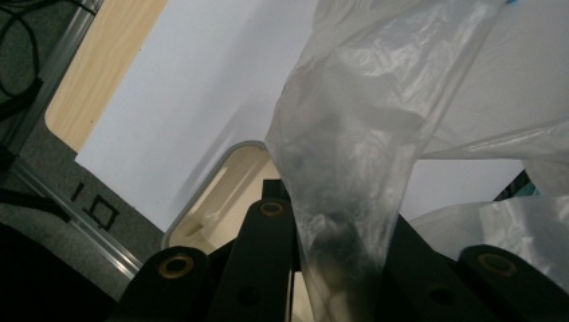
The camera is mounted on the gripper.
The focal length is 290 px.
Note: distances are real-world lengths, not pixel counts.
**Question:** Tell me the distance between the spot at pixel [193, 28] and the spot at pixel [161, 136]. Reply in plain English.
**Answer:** The real-world distance between the spot at pixel [193, 28] and the spot at pixel [161, 136] is approximately 15.6 cm.

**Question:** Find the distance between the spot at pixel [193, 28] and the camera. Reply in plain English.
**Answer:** The distance from the camera to the spot at pixel [193, 28] is 39.4 cm.

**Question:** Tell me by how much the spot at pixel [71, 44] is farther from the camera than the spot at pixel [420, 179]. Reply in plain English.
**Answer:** Behind the spot at pixel [420, 179], at a greater camera distance, sits the spot at pixel [71, 44], by 72.1 cm.

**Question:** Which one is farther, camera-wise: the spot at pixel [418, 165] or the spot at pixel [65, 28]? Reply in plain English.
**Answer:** Of the spot at pixel [418, 165] and the spot at pixel [65, 28], the more remote from the camera is the spot at pixel [65, 28].

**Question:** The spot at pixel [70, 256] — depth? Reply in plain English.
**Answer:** The camera sees the spot at pixel [70, 256] at a depth of 122.8 cm.

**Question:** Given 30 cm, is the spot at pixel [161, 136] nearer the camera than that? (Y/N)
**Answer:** N.

